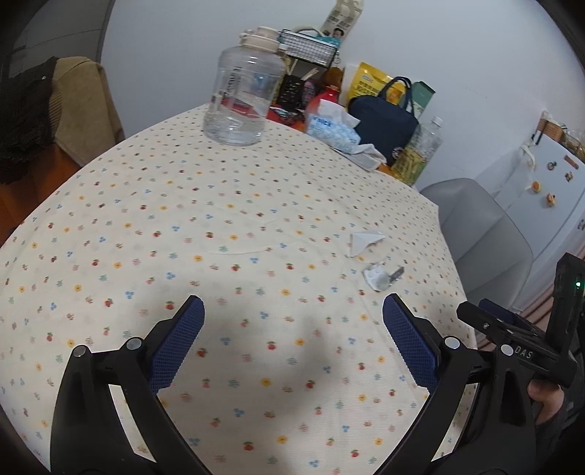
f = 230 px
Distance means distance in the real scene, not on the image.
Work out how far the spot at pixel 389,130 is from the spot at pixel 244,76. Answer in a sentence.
The direct distance between the spot at pixel 389,130 and the spot at pixel 244,76 works out to 0.467 metres.
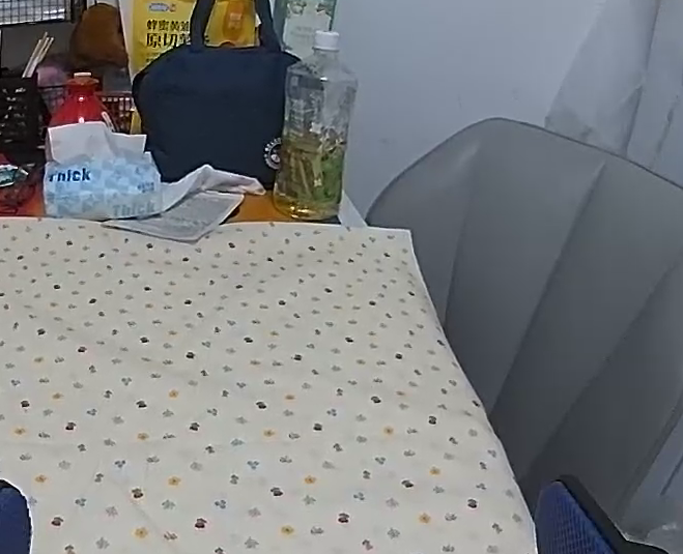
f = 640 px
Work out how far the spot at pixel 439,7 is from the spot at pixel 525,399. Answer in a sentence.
The direct distance between the spot at pixel 439,7 and the spot at pixel 525,399 works out to 0.751 metres.
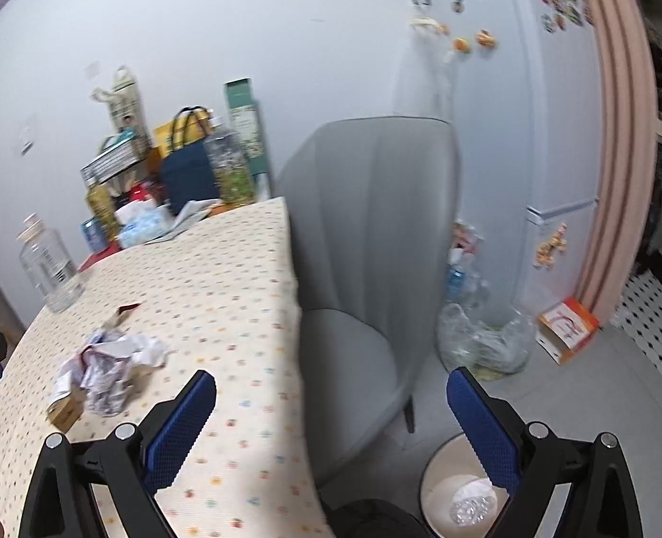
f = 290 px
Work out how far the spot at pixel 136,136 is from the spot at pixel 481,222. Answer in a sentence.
The direct distance between the spot at pixel 136,136 and the spot at pixel 481,222 works out to 1.307 metres.
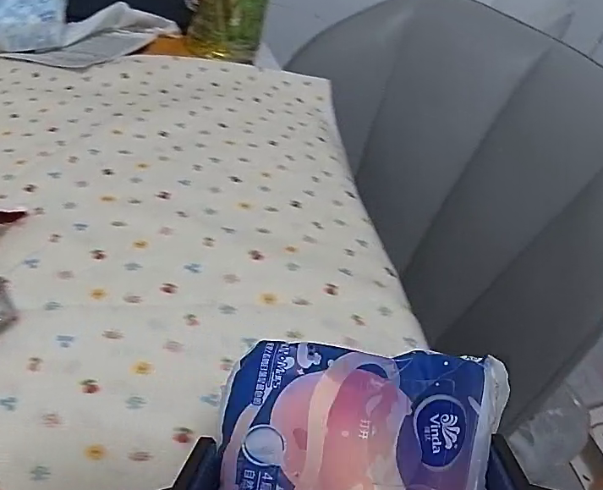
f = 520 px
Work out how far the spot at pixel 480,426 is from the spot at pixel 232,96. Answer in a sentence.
The direct distance between the spot at pixel 480,426 and the spot at pixel 232,96 works out to 0.425 metres.
